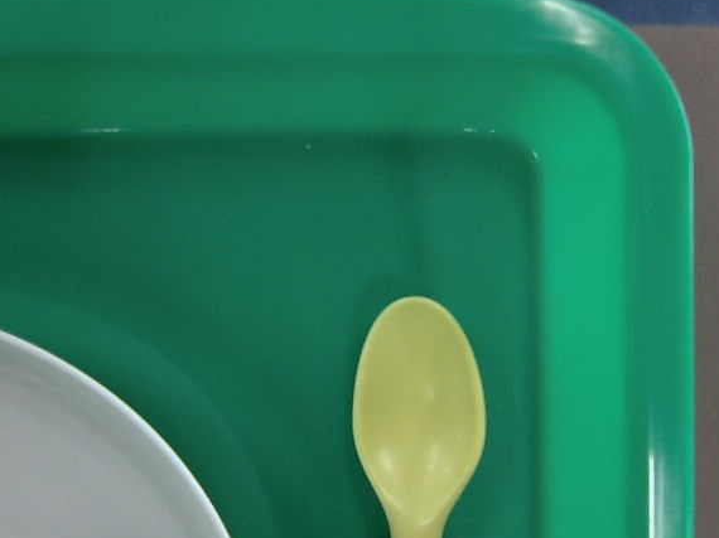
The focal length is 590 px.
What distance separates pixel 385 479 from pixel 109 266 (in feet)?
0.293

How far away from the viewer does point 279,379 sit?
15.5 cm

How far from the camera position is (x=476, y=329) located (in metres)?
0.158

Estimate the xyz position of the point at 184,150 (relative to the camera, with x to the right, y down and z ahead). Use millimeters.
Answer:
(-45, -31, 154)

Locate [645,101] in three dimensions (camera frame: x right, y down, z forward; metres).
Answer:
(0.064, -0.037, 0.129)

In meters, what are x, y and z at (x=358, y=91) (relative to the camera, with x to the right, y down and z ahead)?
(0.000, -0.042, 0.138)

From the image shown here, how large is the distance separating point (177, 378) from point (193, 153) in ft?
0.194

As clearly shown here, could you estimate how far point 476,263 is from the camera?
0.158m

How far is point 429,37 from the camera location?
12.5 cm

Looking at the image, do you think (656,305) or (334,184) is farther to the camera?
(334,184)

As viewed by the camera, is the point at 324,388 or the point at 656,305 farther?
the point at 324,388

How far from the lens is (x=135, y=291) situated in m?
0.154

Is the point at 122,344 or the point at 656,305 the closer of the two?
the point at 656,305

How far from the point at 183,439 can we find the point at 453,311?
0.079 m

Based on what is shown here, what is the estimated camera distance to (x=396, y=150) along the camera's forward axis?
0.156 meters

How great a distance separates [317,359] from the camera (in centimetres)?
15.6

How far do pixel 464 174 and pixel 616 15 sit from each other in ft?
0.201

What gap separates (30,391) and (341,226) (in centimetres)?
8.7

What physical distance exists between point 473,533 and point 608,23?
0.433ft

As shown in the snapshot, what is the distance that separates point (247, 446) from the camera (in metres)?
0.155

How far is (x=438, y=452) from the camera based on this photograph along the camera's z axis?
14.5 centimetres
